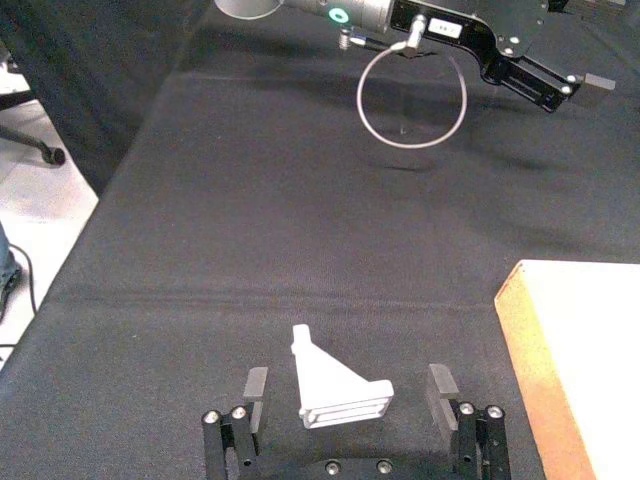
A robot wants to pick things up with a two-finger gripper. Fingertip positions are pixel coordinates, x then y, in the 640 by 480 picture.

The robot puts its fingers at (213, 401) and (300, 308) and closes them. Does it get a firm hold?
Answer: No

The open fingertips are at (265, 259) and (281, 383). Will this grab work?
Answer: No

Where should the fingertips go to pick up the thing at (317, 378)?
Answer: [[268, 344], [401, 443]]

